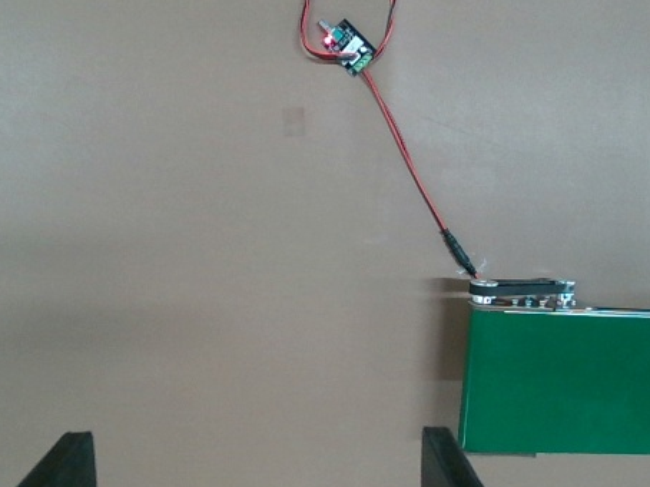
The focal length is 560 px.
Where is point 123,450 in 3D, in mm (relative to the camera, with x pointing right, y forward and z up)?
(-225, 610, -231)

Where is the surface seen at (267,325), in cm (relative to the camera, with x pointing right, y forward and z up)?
(-6.4, 60.8, -9.0)

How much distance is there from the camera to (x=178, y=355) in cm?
60.3

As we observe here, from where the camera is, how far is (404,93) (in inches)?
23.15

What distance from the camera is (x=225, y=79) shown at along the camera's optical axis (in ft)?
1.86

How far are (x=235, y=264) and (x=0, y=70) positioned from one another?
31.0 centimetres

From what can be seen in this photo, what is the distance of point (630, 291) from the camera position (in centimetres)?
64.7

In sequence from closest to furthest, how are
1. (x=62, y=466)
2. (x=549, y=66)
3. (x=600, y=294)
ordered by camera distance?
(x=62, y=466) < (x=549, y=66) < (x=600, y=294)

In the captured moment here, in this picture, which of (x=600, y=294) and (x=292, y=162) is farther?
(x=600, y=294)

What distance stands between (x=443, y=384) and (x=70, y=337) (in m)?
0.42

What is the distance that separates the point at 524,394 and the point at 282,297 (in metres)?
0.27

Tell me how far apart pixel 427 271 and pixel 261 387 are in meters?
0.23

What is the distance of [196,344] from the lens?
603 mm

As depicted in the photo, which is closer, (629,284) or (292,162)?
(292,162)

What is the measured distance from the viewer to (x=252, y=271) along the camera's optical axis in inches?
23.56

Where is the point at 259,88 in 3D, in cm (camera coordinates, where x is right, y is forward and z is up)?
(-6.8, 57.1, 16.2)

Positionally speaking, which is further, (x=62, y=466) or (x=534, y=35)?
(x=534, y=35)

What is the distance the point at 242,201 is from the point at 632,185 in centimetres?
43.1

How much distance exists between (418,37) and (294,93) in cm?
14.3

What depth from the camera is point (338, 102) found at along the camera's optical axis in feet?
1.91

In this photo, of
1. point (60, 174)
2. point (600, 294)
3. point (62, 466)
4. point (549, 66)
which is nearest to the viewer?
point (62, 466)

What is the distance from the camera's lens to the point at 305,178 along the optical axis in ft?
1.94

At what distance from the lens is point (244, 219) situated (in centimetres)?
58.9
